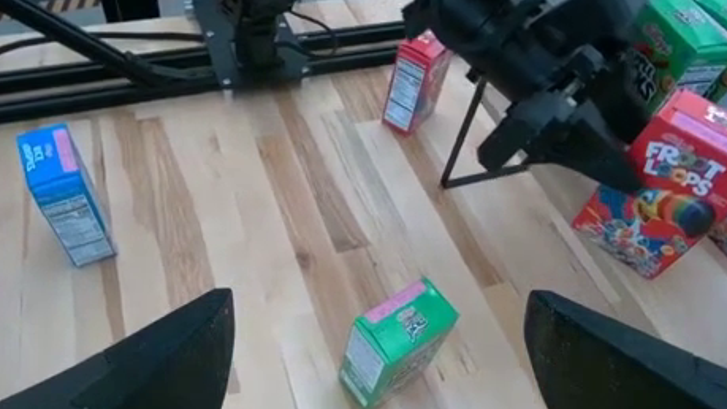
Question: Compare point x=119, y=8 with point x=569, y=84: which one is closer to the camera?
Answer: point x=569, y=84

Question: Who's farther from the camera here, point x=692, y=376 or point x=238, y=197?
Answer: point x=238, y=197

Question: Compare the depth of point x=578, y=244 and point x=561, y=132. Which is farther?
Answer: point x=578, y=244

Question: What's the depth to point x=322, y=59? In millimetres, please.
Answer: ~738 mm

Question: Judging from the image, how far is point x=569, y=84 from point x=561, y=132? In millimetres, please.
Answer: ~59 mm

